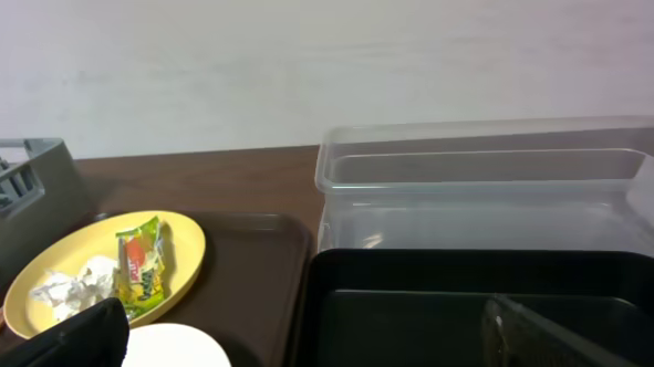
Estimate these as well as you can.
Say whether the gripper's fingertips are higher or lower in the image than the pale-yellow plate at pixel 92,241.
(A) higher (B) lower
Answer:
B
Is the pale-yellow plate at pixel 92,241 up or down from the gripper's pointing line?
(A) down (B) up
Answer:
A
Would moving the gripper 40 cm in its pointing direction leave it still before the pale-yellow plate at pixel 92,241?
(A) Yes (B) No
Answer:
B
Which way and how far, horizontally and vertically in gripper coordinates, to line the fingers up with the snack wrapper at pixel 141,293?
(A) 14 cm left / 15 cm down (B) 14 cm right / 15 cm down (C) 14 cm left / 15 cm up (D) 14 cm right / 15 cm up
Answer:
A
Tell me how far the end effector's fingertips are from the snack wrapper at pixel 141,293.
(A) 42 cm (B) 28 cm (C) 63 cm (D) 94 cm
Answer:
B
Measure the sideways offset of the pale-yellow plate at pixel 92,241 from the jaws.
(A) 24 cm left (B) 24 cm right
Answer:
A
